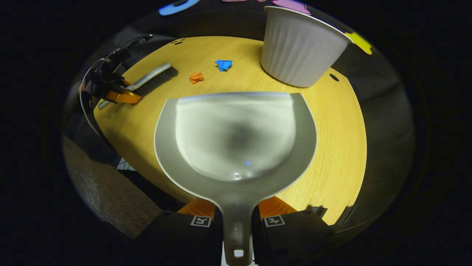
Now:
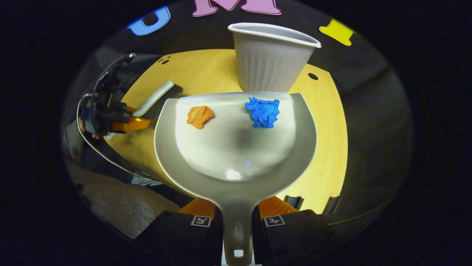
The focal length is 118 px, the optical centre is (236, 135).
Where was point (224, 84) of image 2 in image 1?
[243, 64]
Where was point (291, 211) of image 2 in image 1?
on the gripper
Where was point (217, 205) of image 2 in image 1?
on the gripper
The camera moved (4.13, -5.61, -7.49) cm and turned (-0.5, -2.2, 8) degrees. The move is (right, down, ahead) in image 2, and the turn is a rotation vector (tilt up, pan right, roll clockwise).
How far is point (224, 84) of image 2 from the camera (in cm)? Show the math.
Same point in image 1: (243, 64)
Lens distortion: too large to triangulate
Estimated depth ≈ 38.2 cm
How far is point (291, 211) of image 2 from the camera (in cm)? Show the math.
Same point in image 1: it moves with the camera, so can't triangulate
Estimated depth ≈ 7.4 cm
